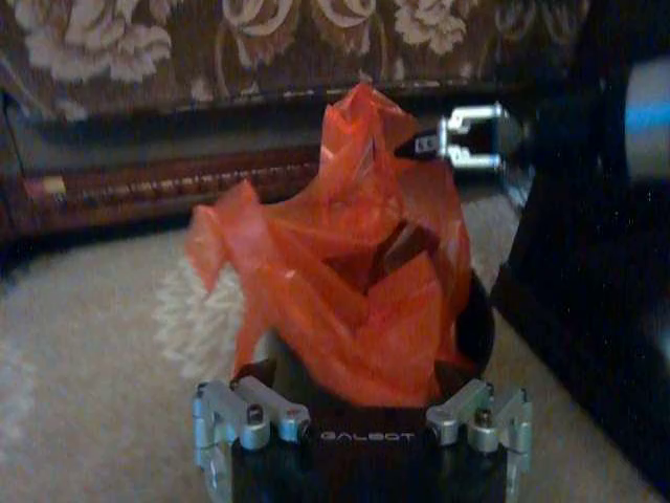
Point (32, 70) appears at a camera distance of 19 in.
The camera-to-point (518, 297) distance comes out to 27 in.
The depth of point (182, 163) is 28 in.
